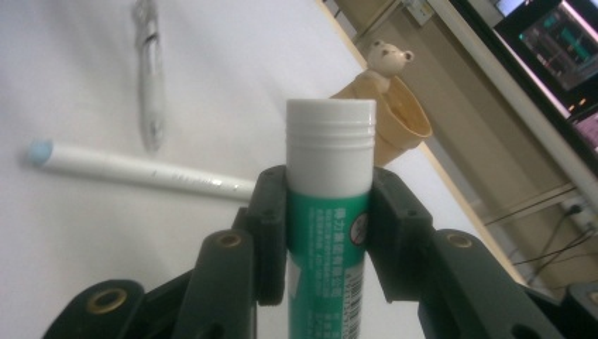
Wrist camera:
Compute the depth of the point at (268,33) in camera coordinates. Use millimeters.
around 348 millimeters

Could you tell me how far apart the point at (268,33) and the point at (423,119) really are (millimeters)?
around 198 millimeters

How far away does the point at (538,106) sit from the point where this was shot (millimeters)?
around 1221 millimeters

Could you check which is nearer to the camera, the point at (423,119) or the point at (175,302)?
the point at (175,302)

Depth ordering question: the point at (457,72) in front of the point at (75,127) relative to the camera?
no

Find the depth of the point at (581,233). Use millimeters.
around 1359 millimeters

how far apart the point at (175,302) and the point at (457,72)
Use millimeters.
around 1674 millimeters

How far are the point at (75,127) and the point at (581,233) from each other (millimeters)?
around 1854 millimeters

